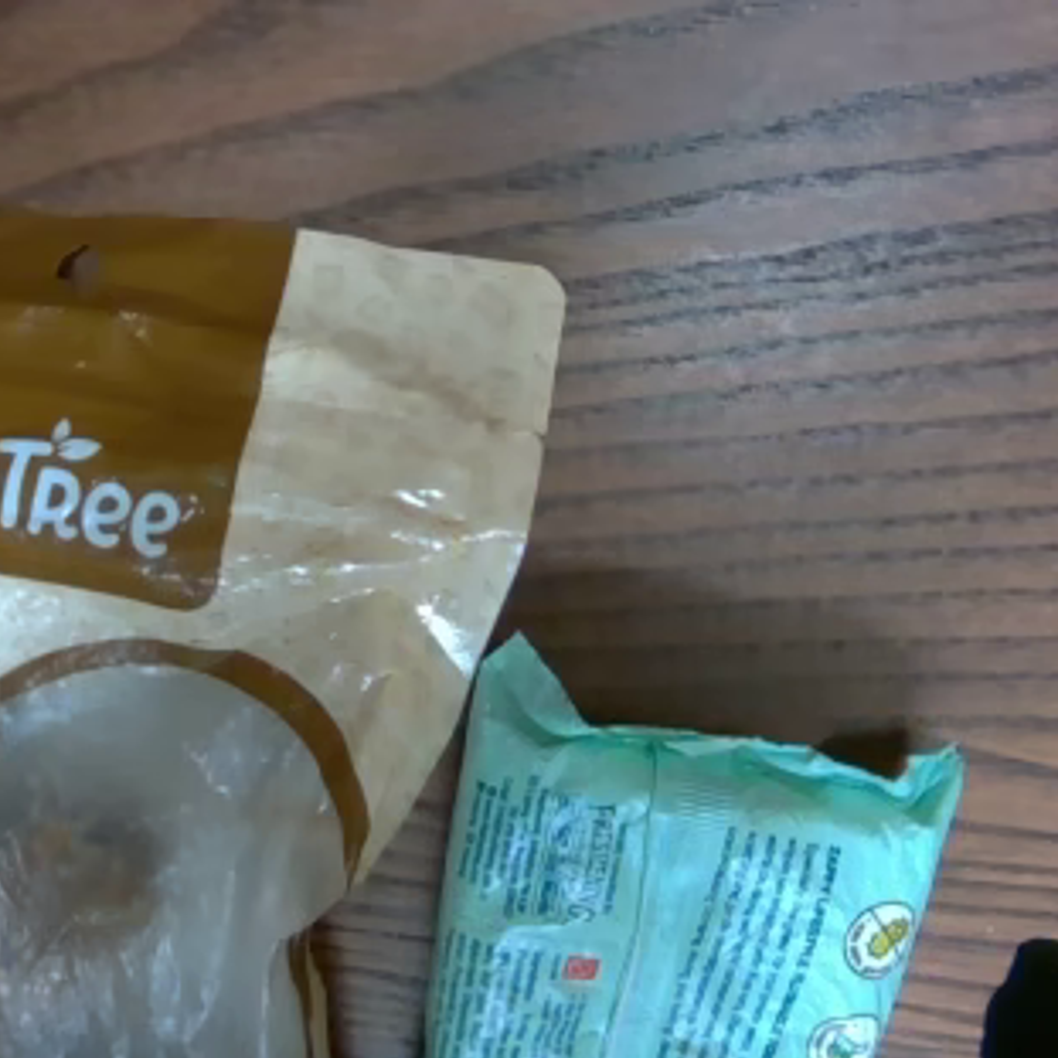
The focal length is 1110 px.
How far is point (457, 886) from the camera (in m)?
0.179
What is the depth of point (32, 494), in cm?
16.8
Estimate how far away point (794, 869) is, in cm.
16.3
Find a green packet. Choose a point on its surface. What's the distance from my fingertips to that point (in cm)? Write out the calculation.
Where the fingertips would meet: pixel (391, 1005), depth: about 9.5 cm
Green packet: pixel (688, 872), depth: about 16.7 cm
Forward = object depth - fingertip depth = 16.7 - 9.5 = 7.2 cm
Right of the fingertips: about 4.4 cm
Down from the fingertips: about 0.5 cm
Distance = sqrt(forward^2 + right^2 + down^2) = sqrt(7.2^2 + 4.4^2 + 0.5^2) = 8.5 cm
